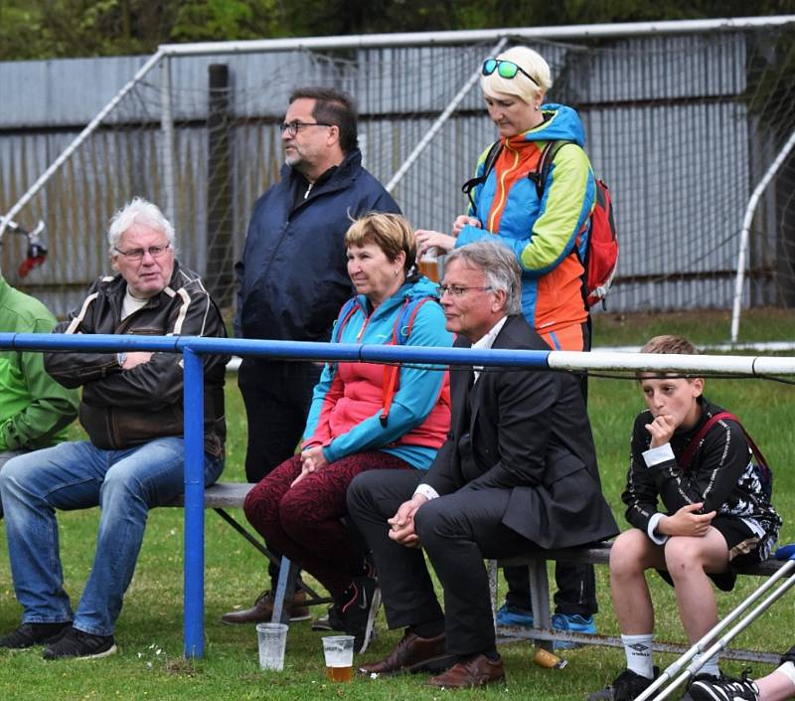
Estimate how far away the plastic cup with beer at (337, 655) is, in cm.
1018.7
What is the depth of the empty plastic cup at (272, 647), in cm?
1061.7
